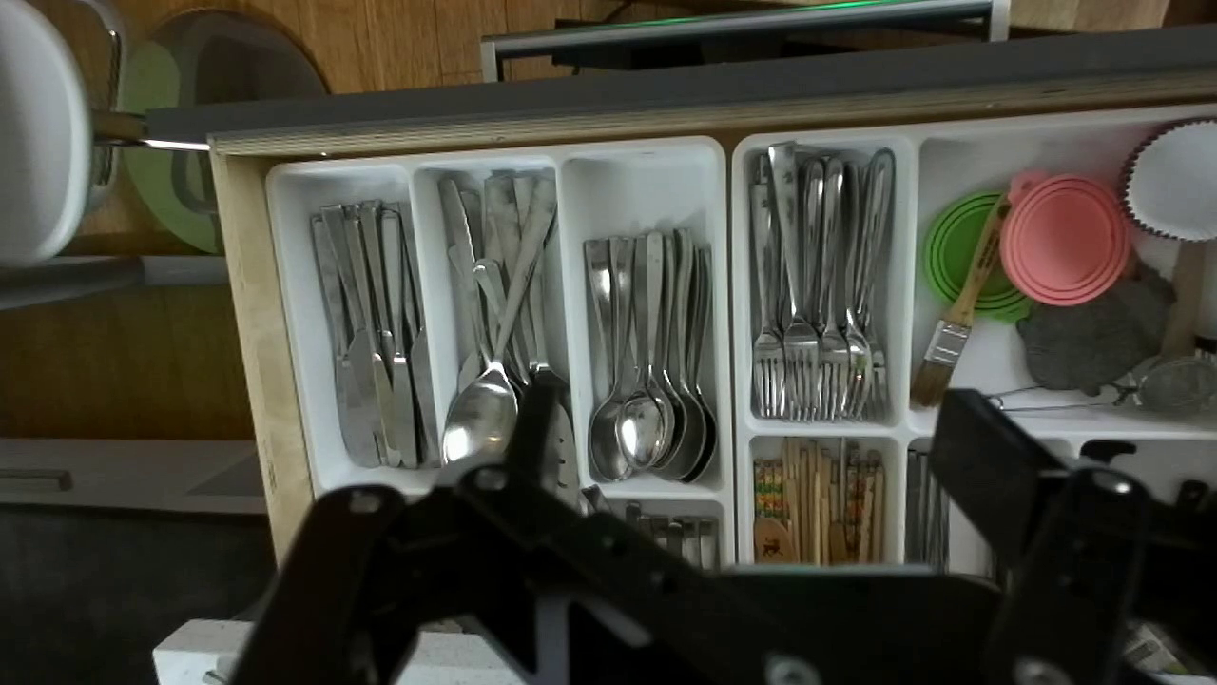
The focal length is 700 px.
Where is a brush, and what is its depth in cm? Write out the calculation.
Position in the image: (953, 331)
Endpoints: (921, 405), (1008, 200)
Span in the image = √((1008 − 921)² + (405 − 200)²) = 223 px
True span ≈ 16.2 cm
Distance = focal length × true span ÷ span in the image = 700 × 16.2 ÷ 223 = 50.9 cm
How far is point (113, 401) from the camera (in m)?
1.569
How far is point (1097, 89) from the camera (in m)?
0.419
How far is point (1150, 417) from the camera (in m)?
0.502
